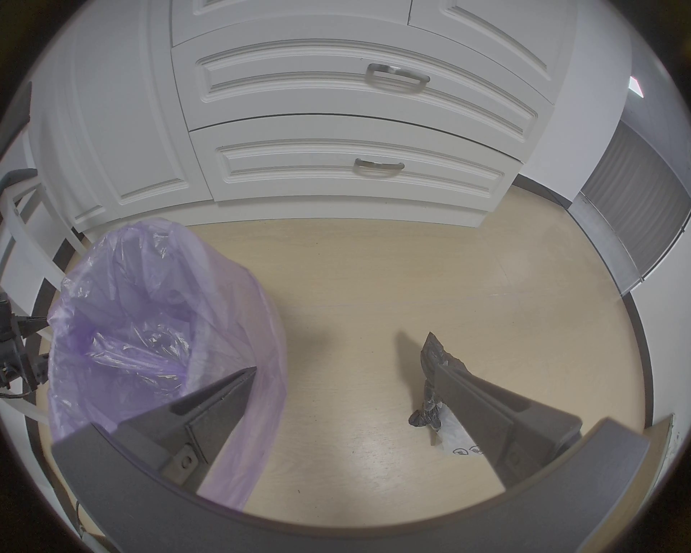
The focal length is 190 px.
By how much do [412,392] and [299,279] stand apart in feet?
1.006

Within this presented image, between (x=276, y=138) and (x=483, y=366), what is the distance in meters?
0.613

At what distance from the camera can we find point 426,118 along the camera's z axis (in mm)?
276

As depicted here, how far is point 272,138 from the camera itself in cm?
29.8

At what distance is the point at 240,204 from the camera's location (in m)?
0.424

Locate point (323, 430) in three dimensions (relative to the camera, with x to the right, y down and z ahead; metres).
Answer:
(-0.034, 0.236, 0.237)

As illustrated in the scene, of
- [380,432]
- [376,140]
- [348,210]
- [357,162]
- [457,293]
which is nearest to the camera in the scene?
[380,432]

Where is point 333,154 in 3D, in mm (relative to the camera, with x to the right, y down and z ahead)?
(-25, -250, 341)

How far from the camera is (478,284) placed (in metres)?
0.418

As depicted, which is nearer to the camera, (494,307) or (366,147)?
(366,147)

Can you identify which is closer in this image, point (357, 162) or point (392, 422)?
point (392, 422)

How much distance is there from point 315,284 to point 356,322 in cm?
11.4

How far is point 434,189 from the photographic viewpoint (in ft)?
1.372

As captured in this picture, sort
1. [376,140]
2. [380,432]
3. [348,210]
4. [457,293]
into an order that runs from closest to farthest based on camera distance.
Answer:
1. [380,432]
2. [376,140]
3. [457,293]
4. [348,210]

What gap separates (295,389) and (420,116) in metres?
0.538

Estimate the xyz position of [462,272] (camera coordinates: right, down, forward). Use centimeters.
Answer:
(30.1, -1.1, 43.6)

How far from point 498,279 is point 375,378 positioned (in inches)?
17.26

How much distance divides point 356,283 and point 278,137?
0.335m

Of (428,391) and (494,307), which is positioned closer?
(428,391)

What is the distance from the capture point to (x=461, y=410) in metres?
0.064

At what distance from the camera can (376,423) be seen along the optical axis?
24.7 cm

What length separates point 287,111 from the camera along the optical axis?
25.8 cm

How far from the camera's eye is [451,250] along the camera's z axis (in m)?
0.476
